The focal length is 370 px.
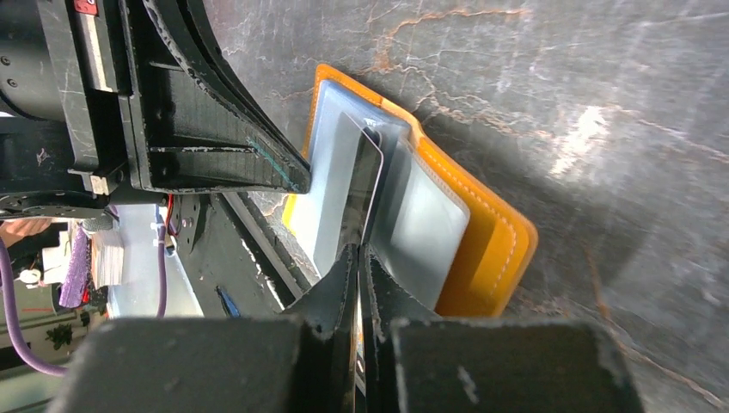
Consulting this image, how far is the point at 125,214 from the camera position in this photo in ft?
2.06

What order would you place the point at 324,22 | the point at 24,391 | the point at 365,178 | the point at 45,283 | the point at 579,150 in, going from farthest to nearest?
the point at 24,391 > the point at 45,283 > the point at 324,22 > the point at 365,178 > the point at 579,150

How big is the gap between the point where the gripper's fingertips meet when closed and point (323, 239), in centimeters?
3.7

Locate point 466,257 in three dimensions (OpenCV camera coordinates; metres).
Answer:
(0.031, 0.015, 0.112)

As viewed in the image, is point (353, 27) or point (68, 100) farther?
point (353, 27)

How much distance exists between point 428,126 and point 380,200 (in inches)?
1.66

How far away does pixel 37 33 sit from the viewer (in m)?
0.15

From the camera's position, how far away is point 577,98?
116 mm

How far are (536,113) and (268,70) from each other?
19.1 cm

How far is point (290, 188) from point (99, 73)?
0.316 ft

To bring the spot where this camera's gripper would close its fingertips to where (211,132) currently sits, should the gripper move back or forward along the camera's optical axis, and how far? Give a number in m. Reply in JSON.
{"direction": "forward", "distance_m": 0.032}

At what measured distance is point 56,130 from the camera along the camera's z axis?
0.590ft

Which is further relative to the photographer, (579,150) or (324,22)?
(324,22)

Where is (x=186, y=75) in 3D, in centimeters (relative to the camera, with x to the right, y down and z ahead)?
(-7.9, -5.9, 16.5)

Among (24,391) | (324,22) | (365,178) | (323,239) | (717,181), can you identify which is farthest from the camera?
(24,391)

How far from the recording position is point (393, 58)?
0.17 metres

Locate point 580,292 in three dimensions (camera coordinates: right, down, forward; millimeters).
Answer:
(70, 27, 118)

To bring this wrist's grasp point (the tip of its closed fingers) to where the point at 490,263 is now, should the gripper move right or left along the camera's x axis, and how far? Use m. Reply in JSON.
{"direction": "right", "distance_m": 0.037}

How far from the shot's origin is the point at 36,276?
108.3 cm

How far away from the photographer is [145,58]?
15.4 centimetres

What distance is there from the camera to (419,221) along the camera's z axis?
0.400ft

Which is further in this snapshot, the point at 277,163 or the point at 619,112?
the point at 277,163

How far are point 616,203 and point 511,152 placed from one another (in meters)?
0.04

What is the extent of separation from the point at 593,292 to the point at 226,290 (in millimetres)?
280

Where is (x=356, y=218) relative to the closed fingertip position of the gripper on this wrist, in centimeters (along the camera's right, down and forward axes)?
(-0.1, -1.3, 0.0)

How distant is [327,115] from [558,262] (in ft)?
0.41

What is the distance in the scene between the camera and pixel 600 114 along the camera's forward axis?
11.1 cm
